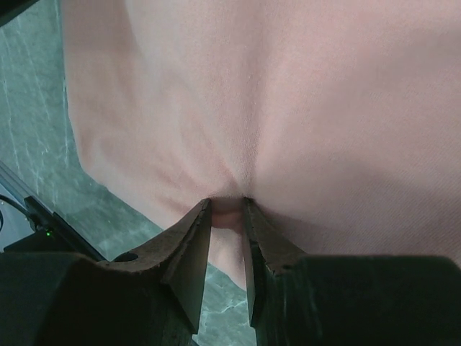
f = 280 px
Counting only the direction the gripper points, the pink cloth near [315, 109] is ahead of the jaw tips by 0.7 cm.
The TCP must translate sideways to align with the pink cloth near [315, 109], by 3.6 cm to the right.
